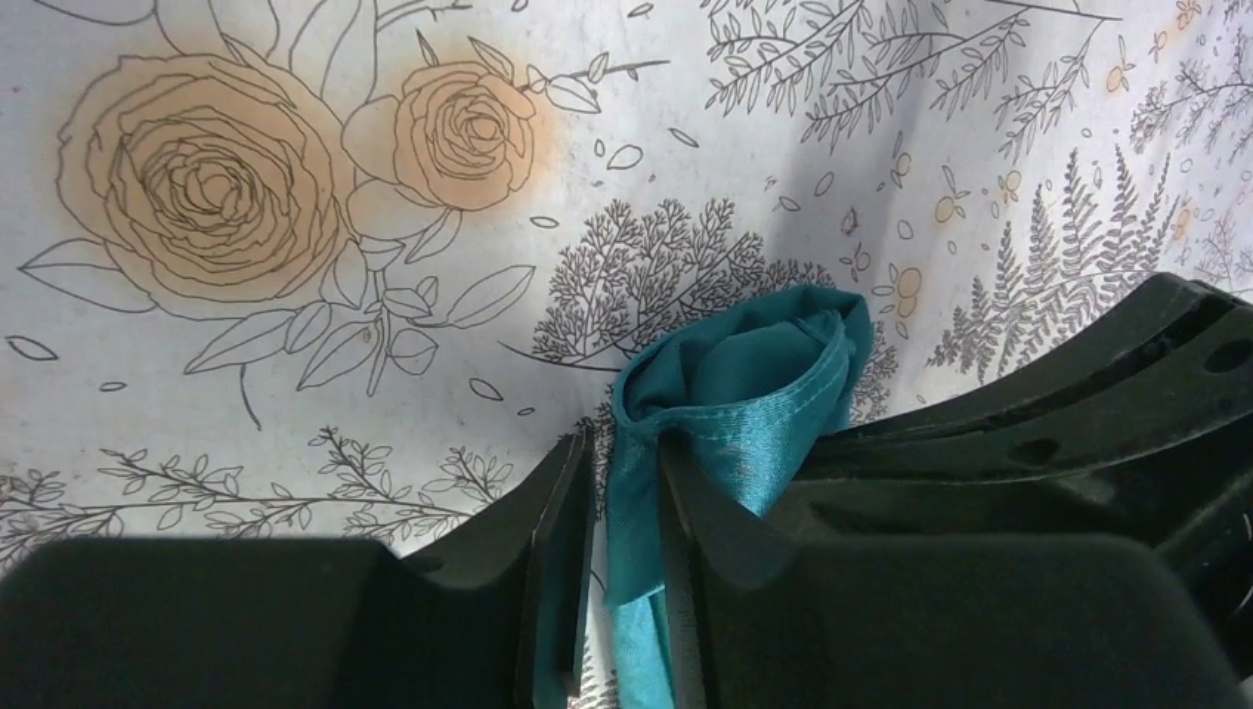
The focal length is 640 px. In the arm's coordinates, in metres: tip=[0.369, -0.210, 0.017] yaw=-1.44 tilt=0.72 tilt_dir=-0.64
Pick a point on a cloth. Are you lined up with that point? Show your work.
Cloth: pixel (745, 380)
Spot straight below the gripper: (620, 441)
Gap right in the image ≈ 0.018 m
Gap up in the image ≈ 0.019 m
Image right, in the arm's axes = (cos(yaw), sin(yaw)) = (cos(-1.44), sin(-1.44)) = (0.130, -0.991)
Image up, in the arm's axes = (-sin(yaw), cos(yaw)) = (0.991, 0.130)
Move = gap right × image right + gap up × image up = 0.018 × (0.130, -0.991) + 0.019 × (0.991, 0.130) = (0.021, -0.015) m
New position = tip + move = (0.369, -0.210) + (0.021, -0.015) = (0.390, -0.225) m
Length of the move = √(0.021² + (-0.015)²) = 0.026 m
Lined up (within 0.02 m)? 0.026 ≥ 0.02, so no
